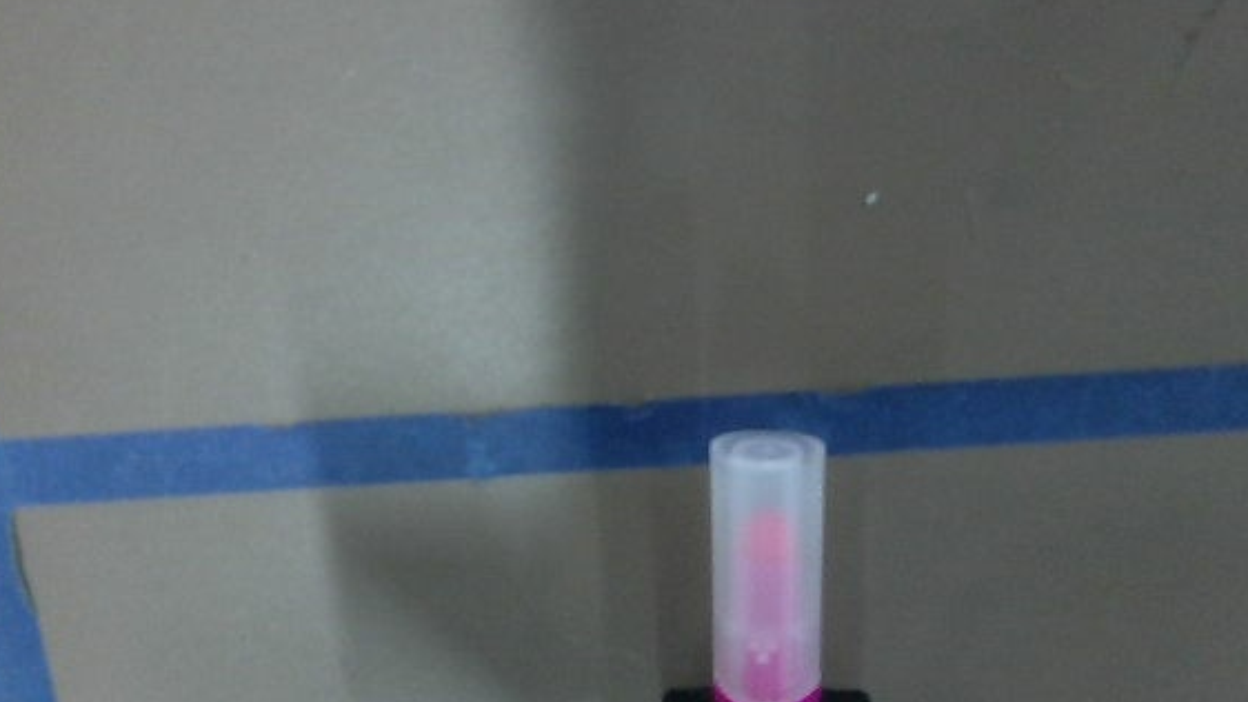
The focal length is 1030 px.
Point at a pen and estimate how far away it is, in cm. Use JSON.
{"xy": [765, 472], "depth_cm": 14.3}
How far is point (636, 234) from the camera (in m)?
0.143
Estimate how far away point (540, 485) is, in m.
0.152
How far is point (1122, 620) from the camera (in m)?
0.159
